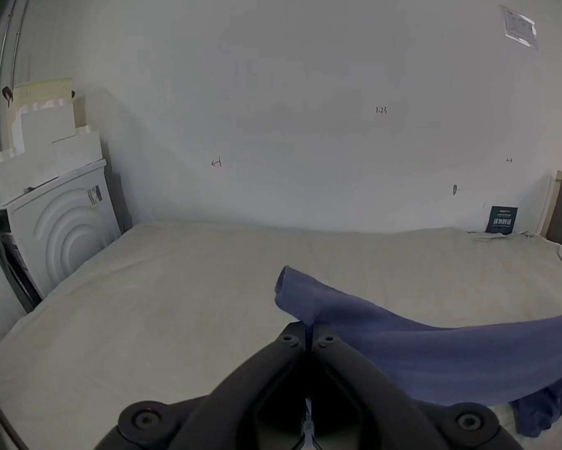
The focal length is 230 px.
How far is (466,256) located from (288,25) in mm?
1042

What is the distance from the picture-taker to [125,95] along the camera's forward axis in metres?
0.883

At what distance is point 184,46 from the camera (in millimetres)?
737

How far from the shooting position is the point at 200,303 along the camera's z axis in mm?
561

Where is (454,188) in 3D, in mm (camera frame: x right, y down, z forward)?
(700, -151, 763)

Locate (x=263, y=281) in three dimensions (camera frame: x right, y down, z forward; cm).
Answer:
(-4.9, 15.6, 63.3)

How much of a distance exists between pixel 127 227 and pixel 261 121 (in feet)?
3.275

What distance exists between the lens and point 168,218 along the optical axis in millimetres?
1121

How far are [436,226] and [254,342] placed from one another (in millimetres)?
855

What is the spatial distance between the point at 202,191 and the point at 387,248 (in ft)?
2.618

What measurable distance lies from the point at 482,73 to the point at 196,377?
1.286 meters

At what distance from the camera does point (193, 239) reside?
2.867 feet

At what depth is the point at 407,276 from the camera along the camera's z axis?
59.1 centimetres

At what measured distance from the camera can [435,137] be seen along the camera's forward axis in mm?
705

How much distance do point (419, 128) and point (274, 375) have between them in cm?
91.1

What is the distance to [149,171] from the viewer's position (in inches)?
40.63

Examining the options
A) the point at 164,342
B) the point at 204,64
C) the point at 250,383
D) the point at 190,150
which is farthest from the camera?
the point at 190,150

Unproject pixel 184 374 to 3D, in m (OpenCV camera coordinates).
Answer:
(-0.196, 0.289, 0.375)

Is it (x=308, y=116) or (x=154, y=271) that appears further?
(x=308, y=116)

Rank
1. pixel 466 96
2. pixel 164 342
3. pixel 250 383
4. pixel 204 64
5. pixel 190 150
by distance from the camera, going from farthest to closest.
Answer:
pixel 190 150 → pixel 204 64 → pixel 466 96 → pixel 164 342 → pixel 250 383

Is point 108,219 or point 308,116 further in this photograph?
point 108,219

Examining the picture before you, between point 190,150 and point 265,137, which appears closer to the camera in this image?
point 265,137

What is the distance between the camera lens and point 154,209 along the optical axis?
1.122 metres
